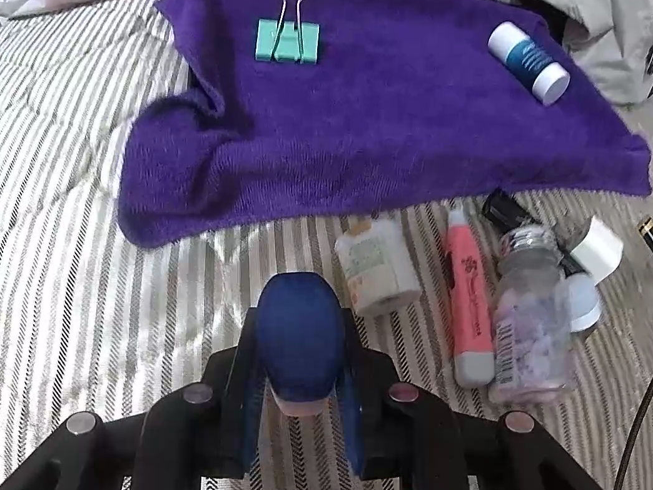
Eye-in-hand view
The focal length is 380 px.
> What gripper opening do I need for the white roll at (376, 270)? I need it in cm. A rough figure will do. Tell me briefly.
The white roll at (376, 270): about 3 centimeters.
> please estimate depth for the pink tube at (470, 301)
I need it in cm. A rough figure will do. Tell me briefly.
16 centimeters or so.
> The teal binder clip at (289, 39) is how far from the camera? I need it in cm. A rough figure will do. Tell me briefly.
Around 24 centimeters.
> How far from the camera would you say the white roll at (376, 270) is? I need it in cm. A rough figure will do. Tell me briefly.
Around 14 centimeters.
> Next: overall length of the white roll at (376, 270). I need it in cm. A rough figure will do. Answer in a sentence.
My estimate is 4 centimeters.
